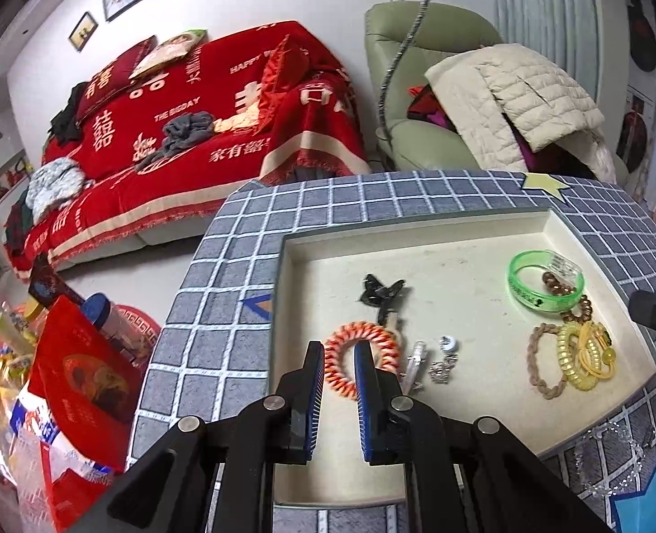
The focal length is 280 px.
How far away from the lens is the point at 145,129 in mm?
1237

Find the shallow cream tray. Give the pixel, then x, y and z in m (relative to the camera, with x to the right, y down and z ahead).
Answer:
(341, 451), at (0.007, 0.110, 0.141)

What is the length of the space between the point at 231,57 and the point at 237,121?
1.404ft

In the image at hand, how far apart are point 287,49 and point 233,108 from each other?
561mm

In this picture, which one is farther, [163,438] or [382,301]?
[382,301]

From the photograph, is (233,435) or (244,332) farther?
(244,332)

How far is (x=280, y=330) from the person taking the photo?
187mm

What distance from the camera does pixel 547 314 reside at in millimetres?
176

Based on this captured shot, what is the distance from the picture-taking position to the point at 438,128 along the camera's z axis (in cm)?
65.6

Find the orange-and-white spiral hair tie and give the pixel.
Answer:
(387, 342)

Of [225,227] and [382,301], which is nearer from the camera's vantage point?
[382,301]

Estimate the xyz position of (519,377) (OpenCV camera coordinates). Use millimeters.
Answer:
(132, 76, 149)

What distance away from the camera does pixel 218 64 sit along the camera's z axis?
1.107 metres

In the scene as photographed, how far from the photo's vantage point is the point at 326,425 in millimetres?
154

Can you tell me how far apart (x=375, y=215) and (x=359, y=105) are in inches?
53.79

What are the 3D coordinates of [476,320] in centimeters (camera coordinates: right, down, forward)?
(11.3, 4.1, 18.9)

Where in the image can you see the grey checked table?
(229, 249)

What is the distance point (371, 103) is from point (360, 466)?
161.9cm

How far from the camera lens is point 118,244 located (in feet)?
3.621

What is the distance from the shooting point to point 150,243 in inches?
44.84
